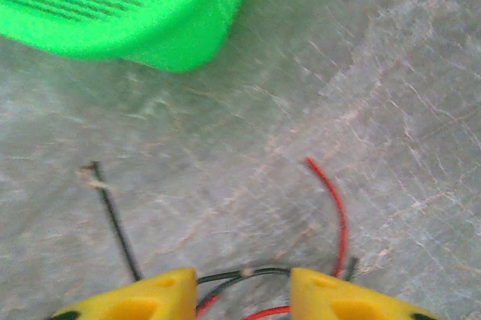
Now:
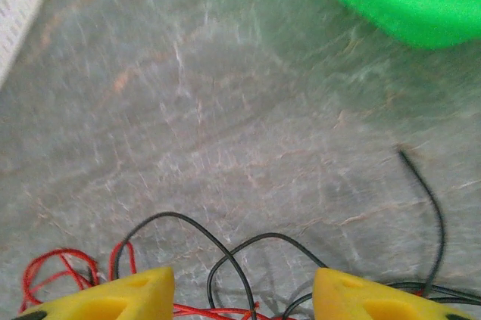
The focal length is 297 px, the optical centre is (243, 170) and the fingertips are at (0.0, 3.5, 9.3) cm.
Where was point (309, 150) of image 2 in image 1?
[127, 191]
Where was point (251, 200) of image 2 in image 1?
[90, 258]
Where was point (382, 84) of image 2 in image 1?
[168, 112]
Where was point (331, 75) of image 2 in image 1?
[125, 117]
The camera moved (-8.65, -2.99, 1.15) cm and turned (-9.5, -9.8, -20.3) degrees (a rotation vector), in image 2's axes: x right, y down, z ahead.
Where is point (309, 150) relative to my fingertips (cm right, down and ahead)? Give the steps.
Same point in image 1: (127, 191)
Lens distortion: small
Corrected for the turn = (127, 191) rotated by (9.5, 9.8, 20.3) degrees = (189, 111)
Parallax in x = 189 - 309 = -120 px
Pixels from centre = 189 - 243 = -54 px
Depth = (focal length * move right - pixels from centre * move ahead) / parallax = (297 * (-8.65) - (-54) * 1.15) / (-120) = (-2569.05 - (-62.1)) / (-120) = -2506.95 / (-120) = 20.9 cm
Right of the camera = (x - centre x) * depth / focal length = (309 - 243) * 20.9 / 297 = 4.6 cm
Down from the camera = (y - centre y) * depth / focal length = (150 - 170) * 20.9 / 297 = -1.4 cm
From the fingertips = (right, down, depth) - fingertips = (4.6, -1.4, 20.9) - (0.0, 3.5, 9.3) = (4.6, -4.9, 11.6) cm
Between the fingers? no
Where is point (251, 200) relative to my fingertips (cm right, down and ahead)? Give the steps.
Same point in image 1: (90, 258)
Lens distortion: small
Corrected for the turn = (90, 258) rotated by (9.5, 9.8, 20.3) degrees = (141, 159)
Parallax in x = 141 - 251 = -110 px
Pixels from centre = 141 - 243 = -102 px
Depth = (focal length * move right - pixels from centre * move ahead) / parallax = (297 * (-8.65) - (-102) * 1.15) / (-110) = (-2569.05 - (-117.3)) / (-110) = -2451.75 / (-110) = 22.3 cm
Right of the camera = (x - centre x) * depth / focal length = (251 - 243) * 22.3 / 297 = 0.6 cm
Down from the camera = (y - centre y) * depth / focal length = (200 - 170) * 22.3 / 297 = 2.3 cm
From the fingertips = (right, down, depth) - fingertips = (0.6, 2.3, 22.3) - (0.0, 3.5, 9.3) = (0.6, -1.2, 13.0) cm
Between the fingers? no
